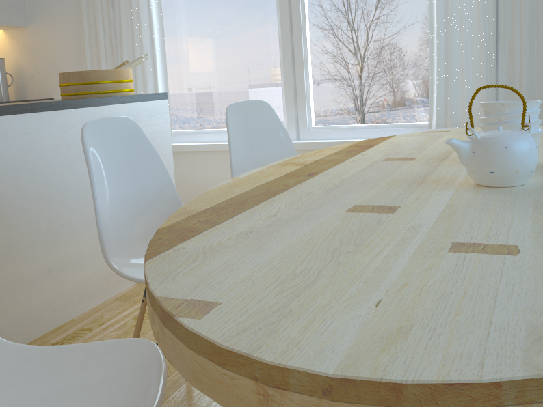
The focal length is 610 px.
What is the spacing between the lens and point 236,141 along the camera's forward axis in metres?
2.42

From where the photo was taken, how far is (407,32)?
12.4 feet

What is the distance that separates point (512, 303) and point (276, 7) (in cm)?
376

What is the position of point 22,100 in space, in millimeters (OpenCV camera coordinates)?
(-2119, -880, 5093)

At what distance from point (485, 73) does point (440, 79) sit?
0.27m

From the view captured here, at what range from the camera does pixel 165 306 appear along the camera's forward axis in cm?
71

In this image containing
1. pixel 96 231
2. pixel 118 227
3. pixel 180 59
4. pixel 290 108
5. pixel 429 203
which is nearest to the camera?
pixel 429 203

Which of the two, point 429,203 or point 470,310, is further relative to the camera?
point 429,203

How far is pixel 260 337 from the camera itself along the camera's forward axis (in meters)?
0.61

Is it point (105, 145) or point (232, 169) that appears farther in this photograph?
point (232, 169)

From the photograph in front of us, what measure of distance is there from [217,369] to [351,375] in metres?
0.15

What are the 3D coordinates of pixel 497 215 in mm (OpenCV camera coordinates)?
(380, 20, 1023)

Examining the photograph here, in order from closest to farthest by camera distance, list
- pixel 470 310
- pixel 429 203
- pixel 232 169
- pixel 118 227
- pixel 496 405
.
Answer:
pixel 496 405, pixel 470 310, pixel 429 203, pixel 118 227, pixel 232 169

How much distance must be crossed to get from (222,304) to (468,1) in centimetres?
325

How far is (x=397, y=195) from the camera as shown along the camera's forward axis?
1238mm

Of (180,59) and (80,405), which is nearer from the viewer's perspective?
(80,405)

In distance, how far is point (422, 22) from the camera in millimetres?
3739

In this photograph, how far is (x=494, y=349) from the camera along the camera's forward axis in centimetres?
55

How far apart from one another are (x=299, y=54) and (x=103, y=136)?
2.53m

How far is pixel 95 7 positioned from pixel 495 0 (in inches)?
113

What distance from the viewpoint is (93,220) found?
280 cm

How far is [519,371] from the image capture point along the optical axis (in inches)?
20.1

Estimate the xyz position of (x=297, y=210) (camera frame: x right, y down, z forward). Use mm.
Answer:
(49, 13, 1164)
